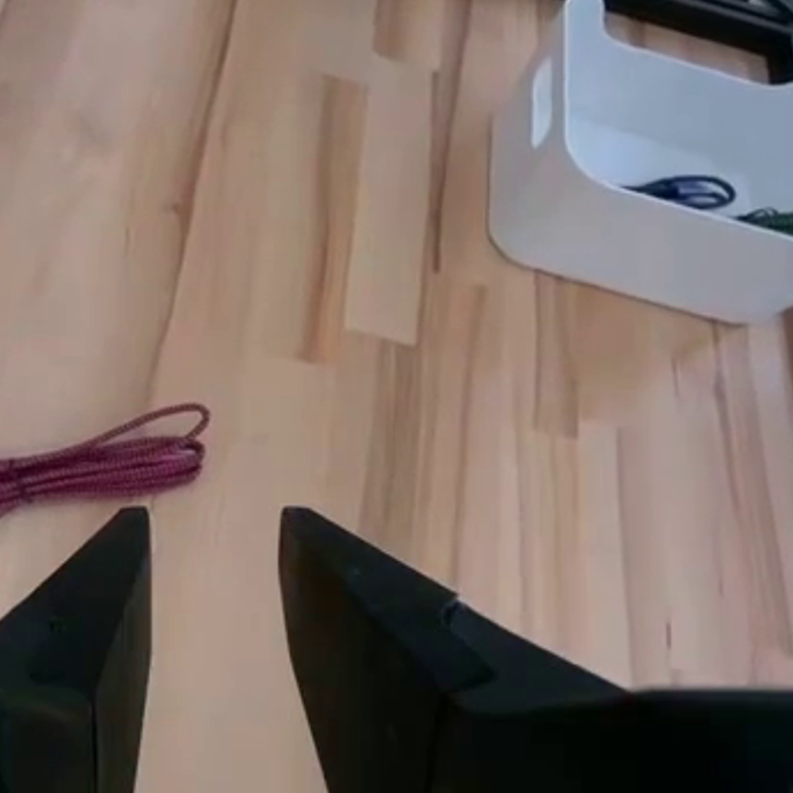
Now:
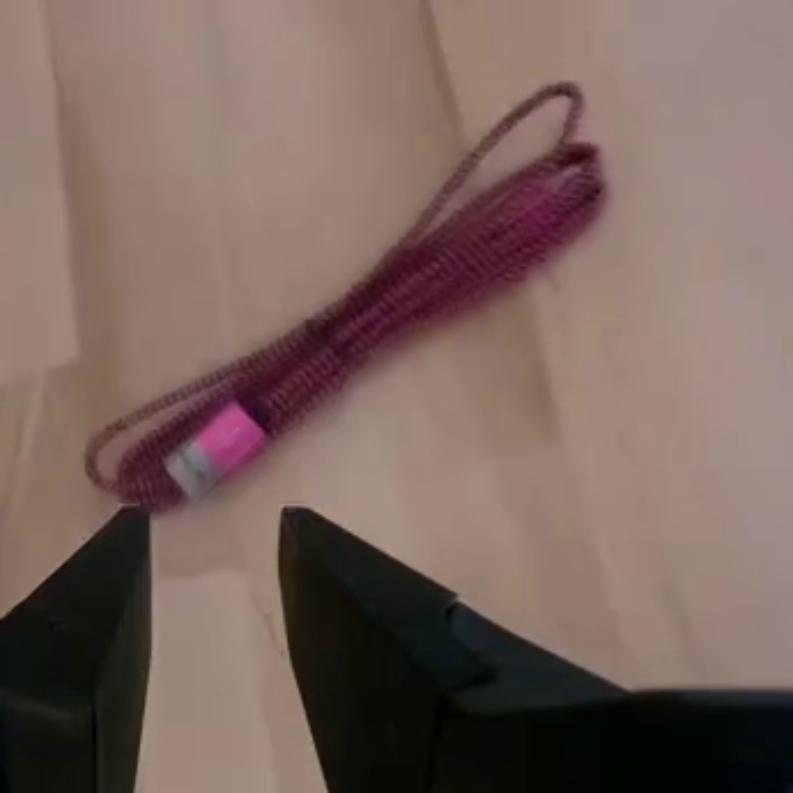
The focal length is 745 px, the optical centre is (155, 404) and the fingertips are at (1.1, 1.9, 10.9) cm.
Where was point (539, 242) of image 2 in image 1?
[157, 480]
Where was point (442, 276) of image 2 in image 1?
[100, 473]
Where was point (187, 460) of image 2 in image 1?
out of view
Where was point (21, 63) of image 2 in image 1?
out of view
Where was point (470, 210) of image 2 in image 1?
[133, 443]
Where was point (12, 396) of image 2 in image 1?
out of view
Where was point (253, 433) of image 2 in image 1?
out of view
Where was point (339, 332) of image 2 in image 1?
[26, 476]
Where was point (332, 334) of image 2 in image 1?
[22, 475]
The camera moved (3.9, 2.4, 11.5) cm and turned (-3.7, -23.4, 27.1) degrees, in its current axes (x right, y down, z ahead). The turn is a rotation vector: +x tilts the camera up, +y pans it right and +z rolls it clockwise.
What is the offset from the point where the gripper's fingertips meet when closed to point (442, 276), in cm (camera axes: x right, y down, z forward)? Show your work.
In image 1: (100, 473)
Lens distortion: small
Without the rotation = (100, 473) rotated by (3.7, 23.4, -27.1) degrees = (431, 373)
Disparity in y = 373 - 276 = 97 px
Pixels from centre = 373 - 404 = -31 px
Depth = (focal length × move down - pixels from centre × move ahead) / disparity = (745 × 2.4 - (-31) × 11.5) / 97 = (1788 - (-356.5)) / 97 = 2144.5 / 97 = 22.1 cm
Right of the camera = (x - centre x) × depth / focal length = (442 - 155) × 22.1 / 745 = 8.5 cm
Down from the camera = (y - centre y) × depth / focal length = (276 - 404) × 22.1 / 745 = -3.8 cm
From the fingertips = (right, down, depth) - fingertips = (8.5, -3.8, 22.1) - (1.1, 1.9, 10.9) = (7.4, -5.7, 11.2) cm
Between the fingers? no
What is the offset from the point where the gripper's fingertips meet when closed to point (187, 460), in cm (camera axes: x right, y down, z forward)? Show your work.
In image 1: out of view, so can't triangulate
Depth by eye ≈ 21.9 cm
Right of the camera = (x - centre x) × depth / focal length = (187 - 155) × 21.9 / 745 = 0.9 cm
Down from the camera = (y - centre y) × depth / focal length = (460 - 404) × 21.9 / 745 = 1.6 cm
From the fingertips = (right, down, depth) - fingertips = (0.9, 1.6, 21.9) - (1.1, 1.9, 10.9) = (-0.2, -0.3, 11.0) cm
Between the fingers? no
